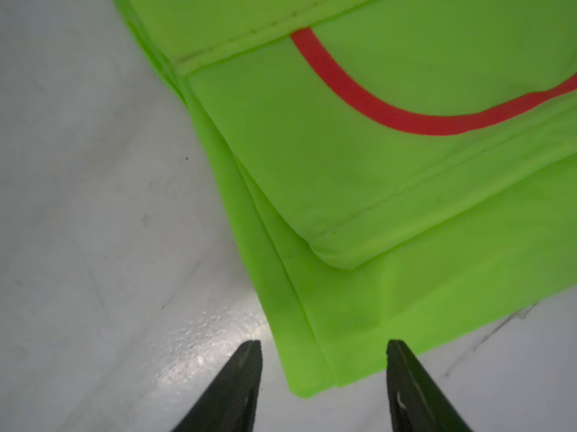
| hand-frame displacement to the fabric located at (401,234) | Right by 3 cm, up by 3 cm, forward by 2 cm |
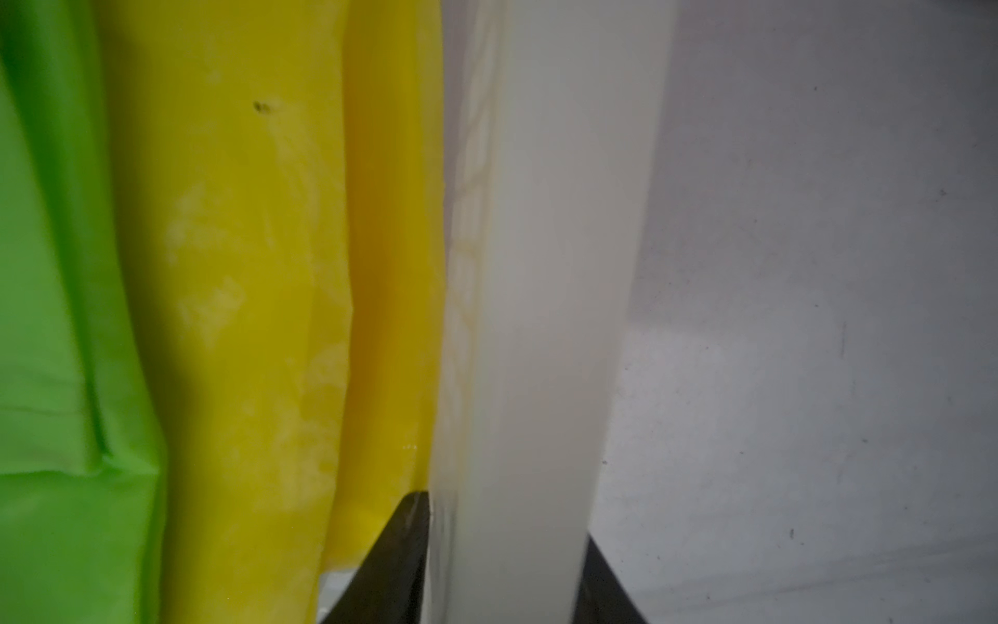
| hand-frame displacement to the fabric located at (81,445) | Left by 12 cm, up by 1 cm, forward by 1 cm |
